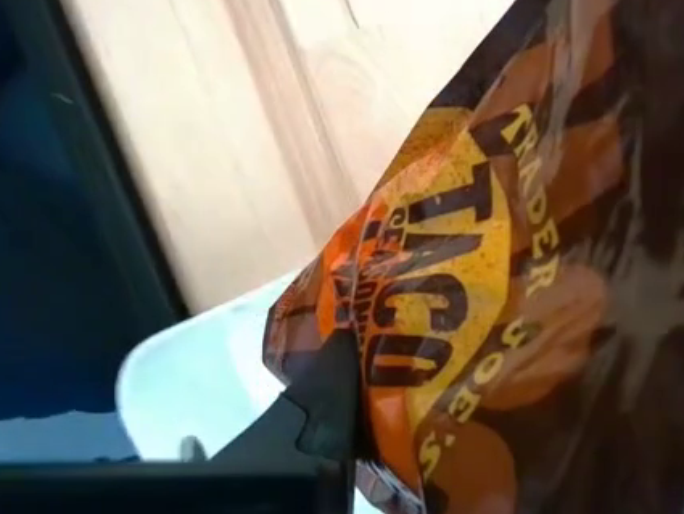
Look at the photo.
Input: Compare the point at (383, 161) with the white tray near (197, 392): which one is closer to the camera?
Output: the white tray near (197, 392)
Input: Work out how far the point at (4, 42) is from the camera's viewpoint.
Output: about 26.8 cm
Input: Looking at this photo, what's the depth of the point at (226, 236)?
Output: about 25.0 cm
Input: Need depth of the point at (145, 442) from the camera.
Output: about 17.7 cm
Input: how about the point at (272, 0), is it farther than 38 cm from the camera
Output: no
